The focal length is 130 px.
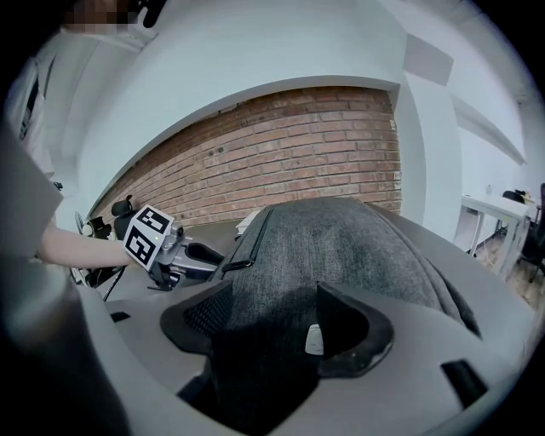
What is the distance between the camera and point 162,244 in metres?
0.175

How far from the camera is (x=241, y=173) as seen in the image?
717 millimetres

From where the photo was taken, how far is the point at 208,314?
58 mm

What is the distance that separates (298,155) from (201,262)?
660mm

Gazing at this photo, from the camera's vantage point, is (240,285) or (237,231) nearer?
(240,285)

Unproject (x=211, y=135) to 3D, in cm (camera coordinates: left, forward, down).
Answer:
(37.7, 66.8, -51.6)

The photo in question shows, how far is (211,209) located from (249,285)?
0.823 metres

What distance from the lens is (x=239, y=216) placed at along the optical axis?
802 millimetres

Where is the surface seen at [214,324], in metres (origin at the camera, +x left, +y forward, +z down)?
(0.036, 0.062, 0.065)

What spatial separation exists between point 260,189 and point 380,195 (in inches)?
28.15

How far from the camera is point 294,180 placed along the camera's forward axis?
68.6 centimetres

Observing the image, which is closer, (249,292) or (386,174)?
(249,292)

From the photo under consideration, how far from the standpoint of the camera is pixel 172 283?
0.663 ft

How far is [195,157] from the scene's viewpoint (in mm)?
725

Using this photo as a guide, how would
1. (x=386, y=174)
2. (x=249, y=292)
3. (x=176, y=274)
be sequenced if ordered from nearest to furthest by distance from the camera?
1. (x=249, y=292)
2. (x=176, y=274)
3. (x=386, y=174)

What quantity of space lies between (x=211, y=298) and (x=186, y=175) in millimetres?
976

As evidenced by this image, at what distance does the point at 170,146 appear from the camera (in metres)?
0.720
